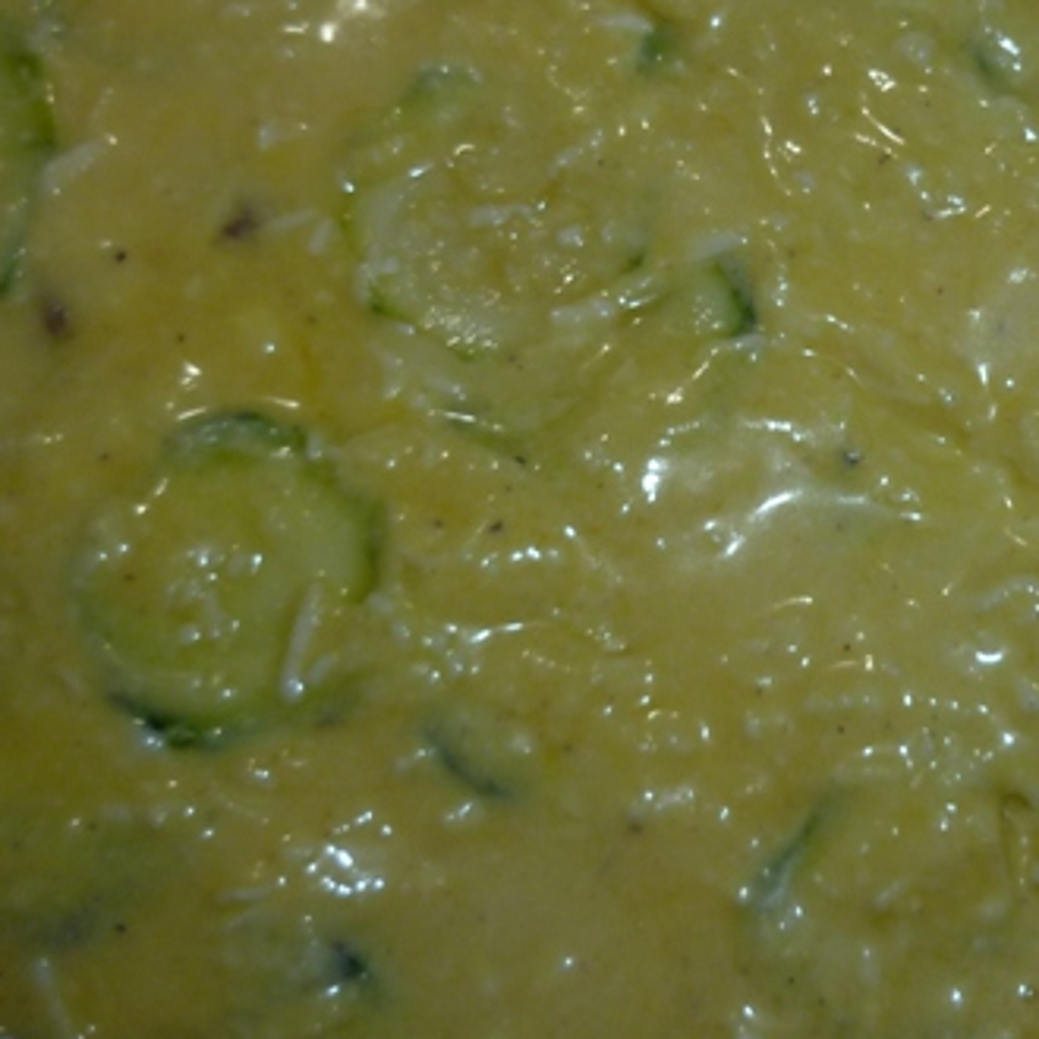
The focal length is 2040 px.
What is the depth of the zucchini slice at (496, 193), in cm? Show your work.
Edge pixels: (341, 210), (652, 210)
True size ≈ 4.6 cm
Size in pixels = 652 - 341 = 311 px
Distance = focal length × true size / size in pixels = 2040 × 4.6 / 311 = 30.2 cm
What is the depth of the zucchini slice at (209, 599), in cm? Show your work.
Edge pixels: (227, 412), (227, 738)
True size ≈ 4.6 cm
Size in pixels = 738 - 412 = 326 px
Distance = focal length × true size / size in pixels = 2040 × 4.6 / 326 = 28.8 cm
